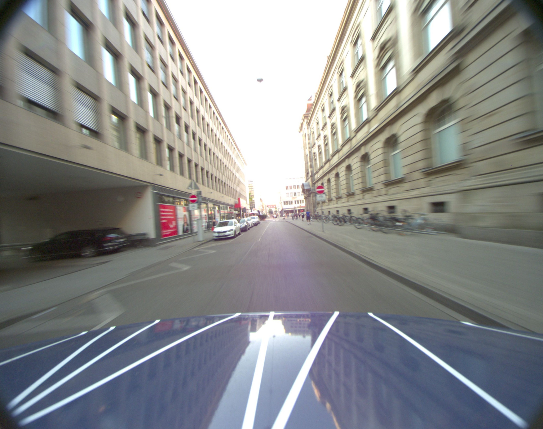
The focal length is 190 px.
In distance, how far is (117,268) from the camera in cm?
806

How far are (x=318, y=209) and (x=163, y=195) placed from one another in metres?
23.7

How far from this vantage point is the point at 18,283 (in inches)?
261

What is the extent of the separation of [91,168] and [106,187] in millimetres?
3641

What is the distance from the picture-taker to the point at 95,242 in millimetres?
9686

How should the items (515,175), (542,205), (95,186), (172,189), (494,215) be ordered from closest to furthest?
(542,205)
(515,175)
(494,215)
(95,186)
(172,189)

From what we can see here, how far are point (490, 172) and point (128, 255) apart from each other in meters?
15.7

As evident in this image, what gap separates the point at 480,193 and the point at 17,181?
1842 cm

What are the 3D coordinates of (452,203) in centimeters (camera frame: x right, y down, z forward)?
(725, -51, 767)

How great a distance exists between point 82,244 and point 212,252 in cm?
661

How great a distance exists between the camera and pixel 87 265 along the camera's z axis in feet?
28.8

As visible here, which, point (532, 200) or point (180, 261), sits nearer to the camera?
point (532, 200)

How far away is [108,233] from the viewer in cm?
1023

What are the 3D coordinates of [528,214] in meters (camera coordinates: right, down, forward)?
(6.60, -0.06, 4.92)

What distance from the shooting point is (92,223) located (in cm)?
1232

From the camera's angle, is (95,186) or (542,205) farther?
(95,186)

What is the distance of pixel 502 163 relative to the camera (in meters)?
5.58

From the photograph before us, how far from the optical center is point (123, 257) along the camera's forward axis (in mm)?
9926

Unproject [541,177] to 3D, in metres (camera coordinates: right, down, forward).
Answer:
(6.66, -0.96, 4.71)

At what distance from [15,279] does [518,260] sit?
1606cm

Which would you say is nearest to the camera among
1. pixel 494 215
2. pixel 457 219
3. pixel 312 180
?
pixel 494 215

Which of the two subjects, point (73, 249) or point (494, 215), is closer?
point (494, 215)

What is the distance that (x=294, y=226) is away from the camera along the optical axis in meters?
24.6
